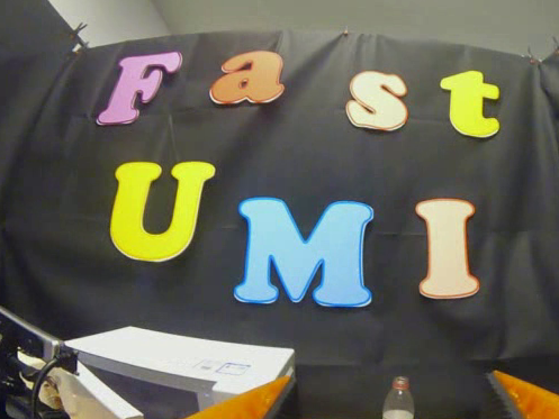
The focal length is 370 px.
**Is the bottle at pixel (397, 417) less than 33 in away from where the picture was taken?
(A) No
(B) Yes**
(B) Yes

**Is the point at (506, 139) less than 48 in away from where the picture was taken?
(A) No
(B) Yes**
(B) Yes

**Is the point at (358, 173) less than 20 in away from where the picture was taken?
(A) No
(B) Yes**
(A) No

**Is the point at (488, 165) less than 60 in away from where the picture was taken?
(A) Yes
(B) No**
(A) Yes

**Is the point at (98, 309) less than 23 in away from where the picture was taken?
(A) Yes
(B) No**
(B) No

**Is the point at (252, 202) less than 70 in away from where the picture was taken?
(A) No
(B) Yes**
(B) Yes

